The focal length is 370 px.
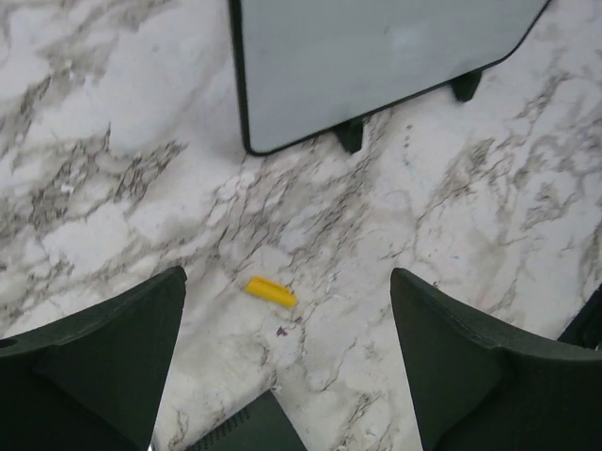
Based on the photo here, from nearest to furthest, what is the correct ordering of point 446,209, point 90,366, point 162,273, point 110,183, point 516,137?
1. point 90,366
2. point 162,273
3. point 110,183
4. point 446,209
5. point 516,137

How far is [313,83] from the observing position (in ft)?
0.820

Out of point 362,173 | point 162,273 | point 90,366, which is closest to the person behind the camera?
point 90,366

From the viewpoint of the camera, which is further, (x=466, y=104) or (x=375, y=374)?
(x=466, y=104)

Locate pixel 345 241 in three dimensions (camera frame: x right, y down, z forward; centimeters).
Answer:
(3.7, 1.0, 32.6)

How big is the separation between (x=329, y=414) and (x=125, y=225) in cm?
22.5

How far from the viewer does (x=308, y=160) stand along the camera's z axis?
323 mm

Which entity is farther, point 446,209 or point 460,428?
point 446,209

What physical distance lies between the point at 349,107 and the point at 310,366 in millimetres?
216

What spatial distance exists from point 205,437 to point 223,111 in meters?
0.257

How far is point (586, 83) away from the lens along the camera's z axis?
429 millimetres

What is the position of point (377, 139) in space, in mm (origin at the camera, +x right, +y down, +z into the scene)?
(69, -85, 344)

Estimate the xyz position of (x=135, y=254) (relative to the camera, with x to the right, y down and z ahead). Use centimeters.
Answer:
(-12.7, 1.8, 27.7)

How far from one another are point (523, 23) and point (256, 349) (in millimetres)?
370

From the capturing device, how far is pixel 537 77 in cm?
40.8

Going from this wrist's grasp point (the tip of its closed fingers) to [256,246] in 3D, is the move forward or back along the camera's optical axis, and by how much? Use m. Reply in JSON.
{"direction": "forward", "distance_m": 0.154}

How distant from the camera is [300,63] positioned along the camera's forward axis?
0.751ft

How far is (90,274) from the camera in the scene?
26.7cm

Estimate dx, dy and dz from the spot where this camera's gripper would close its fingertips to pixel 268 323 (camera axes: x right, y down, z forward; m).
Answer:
(-0.022, 0.057, 0.151)

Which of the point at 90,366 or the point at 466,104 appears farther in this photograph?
the point at 466,104

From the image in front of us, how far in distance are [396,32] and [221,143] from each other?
0.508ft

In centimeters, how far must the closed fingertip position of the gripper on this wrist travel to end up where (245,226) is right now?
16.0

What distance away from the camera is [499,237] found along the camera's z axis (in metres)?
0.374

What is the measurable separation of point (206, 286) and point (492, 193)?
11.62 inches

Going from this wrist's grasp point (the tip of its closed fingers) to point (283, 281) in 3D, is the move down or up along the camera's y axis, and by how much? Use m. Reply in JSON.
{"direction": "down", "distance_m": 0.024}

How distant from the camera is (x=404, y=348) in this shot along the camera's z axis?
130mm

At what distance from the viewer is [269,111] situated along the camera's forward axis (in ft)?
0.824
